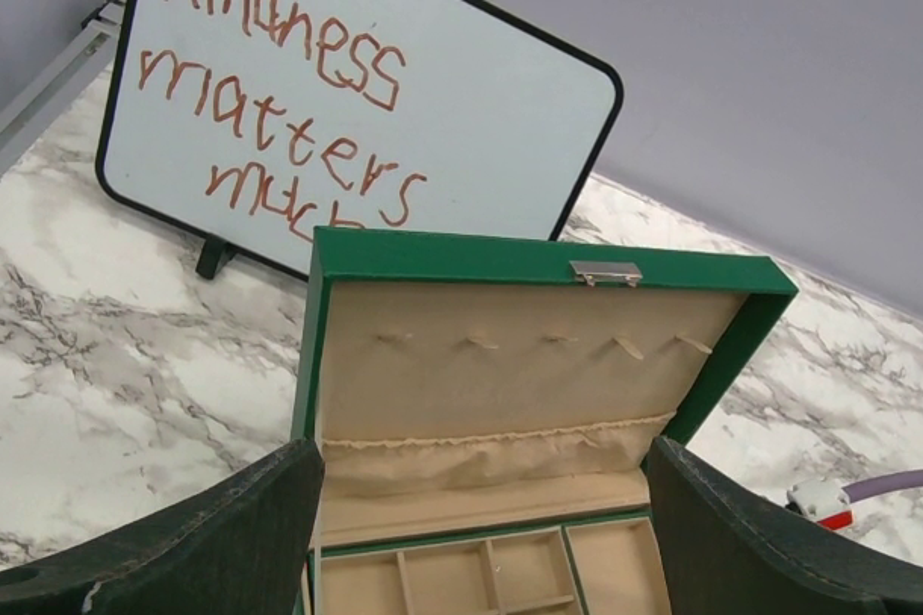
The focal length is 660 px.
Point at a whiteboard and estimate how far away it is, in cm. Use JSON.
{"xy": [407, 114], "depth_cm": 41.6}
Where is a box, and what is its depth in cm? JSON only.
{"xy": [506, 356], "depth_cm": 31.2}
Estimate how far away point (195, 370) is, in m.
0.418
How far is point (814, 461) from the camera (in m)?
0.588
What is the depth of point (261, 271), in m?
0.472
